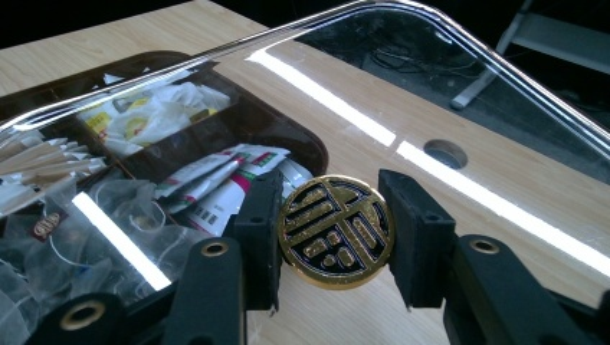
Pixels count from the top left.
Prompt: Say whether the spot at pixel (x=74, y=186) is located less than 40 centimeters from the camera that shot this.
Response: yes

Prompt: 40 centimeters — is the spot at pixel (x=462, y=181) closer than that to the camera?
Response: yes

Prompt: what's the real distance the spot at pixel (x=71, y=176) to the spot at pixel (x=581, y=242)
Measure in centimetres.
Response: 43.5 centimeters

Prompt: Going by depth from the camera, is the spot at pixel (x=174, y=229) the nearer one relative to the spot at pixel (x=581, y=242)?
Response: yes

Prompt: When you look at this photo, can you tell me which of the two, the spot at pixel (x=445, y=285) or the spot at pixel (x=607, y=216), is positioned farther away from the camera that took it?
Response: the spot at pixel (x=607, y=216)

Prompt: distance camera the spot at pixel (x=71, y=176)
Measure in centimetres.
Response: 22.5 centimeters

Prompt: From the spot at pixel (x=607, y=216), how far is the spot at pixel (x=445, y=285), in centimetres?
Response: 36.0 centimeters

